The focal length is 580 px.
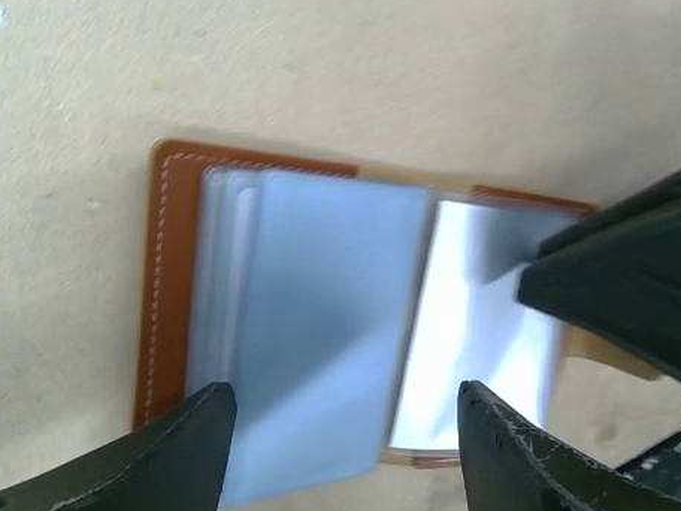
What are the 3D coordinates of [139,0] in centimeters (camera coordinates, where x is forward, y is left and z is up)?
(14.7, 4.8, 6.1)

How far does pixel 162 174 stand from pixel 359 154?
0.057m

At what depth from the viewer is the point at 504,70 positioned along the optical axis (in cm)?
19.0

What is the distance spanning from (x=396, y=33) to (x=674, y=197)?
9.2 cm

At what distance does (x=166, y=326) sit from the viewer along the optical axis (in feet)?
0.544

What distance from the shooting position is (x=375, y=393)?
18.3 centimetres

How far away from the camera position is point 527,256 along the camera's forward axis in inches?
8.08

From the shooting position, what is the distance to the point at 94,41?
0.475 feet

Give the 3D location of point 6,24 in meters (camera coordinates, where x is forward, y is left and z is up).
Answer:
(0.138, 0.075, 0.052)

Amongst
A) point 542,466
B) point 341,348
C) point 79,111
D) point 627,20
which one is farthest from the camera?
point 627,20

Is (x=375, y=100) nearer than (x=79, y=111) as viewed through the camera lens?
No

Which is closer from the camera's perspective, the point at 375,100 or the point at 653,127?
the point at 375,100

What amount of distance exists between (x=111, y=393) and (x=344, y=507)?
0.095 m

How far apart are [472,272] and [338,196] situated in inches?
2.52

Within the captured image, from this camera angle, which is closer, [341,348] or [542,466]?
[542,466]

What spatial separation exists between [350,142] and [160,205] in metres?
0.057

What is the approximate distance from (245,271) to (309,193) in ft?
0.086

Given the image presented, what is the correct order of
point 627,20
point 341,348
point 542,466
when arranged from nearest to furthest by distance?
1. point 542,466
2. point 341,348
3. point 627,20

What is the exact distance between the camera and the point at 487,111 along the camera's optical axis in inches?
7.52

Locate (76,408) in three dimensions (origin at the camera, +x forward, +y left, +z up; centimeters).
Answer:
(16.3, 7.3, -4.3)

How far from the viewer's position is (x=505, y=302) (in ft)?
0.677

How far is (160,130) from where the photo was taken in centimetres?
15.5

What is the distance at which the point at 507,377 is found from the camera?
0.708 ft
